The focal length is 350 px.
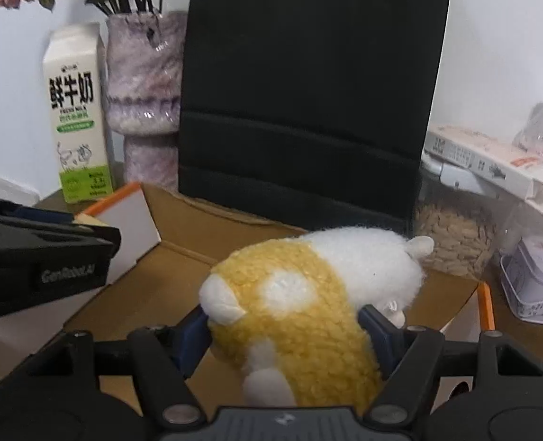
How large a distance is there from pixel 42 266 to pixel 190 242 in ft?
0.840

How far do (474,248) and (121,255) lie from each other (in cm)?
35.1

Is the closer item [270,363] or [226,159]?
[270,363]

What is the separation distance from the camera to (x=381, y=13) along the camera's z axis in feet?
0.804

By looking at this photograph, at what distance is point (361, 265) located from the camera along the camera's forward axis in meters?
0.143

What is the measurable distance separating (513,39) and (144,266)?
47.1cm

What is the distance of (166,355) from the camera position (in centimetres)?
7.9

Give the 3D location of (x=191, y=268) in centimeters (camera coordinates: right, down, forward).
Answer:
(-7.8, 4.7, 33.4)

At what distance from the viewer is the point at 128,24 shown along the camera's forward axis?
0.319 m

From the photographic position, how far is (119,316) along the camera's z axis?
0.902 feet

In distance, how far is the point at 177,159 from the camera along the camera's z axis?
432 mm

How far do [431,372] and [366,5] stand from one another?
0.929 ft

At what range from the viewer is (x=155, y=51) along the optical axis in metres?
0.339

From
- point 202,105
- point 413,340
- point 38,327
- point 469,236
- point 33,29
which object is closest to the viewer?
point 413,340

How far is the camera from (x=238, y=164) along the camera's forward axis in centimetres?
37.0

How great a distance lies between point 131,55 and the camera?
33.8 cm

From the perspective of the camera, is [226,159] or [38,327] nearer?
[38,327]

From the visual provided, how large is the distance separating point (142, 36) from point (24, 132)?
0.574 m

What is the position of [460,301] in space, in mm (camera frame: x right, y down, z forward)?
(151, 65, 248)

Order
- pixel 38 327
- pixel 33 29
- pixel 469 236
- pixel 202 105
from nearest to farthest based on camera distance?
pixel 38 327 < pixel 469 236 < pixel 202 105 < pixel 33 29

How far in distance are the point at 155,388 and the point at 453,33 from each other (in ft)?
1.382

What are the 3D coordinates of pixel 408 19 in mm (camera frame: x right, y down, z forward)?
(109, -164, 236)

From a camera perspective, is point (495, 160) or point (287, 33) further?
point (287, 33)
